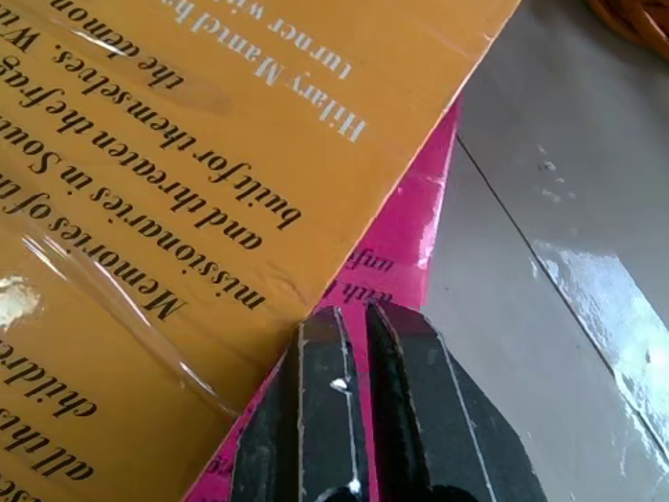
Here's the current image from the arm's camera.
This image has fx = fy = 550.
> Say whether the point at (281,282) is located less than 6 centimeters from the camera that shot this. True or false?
False.
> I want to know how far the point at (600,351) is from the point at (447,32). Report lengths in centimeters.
12
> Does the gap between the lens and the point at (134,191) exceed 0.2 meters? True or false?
False.
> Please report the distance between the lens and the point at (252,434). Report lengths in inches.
3
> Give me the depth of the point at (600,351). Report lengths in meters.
0.18
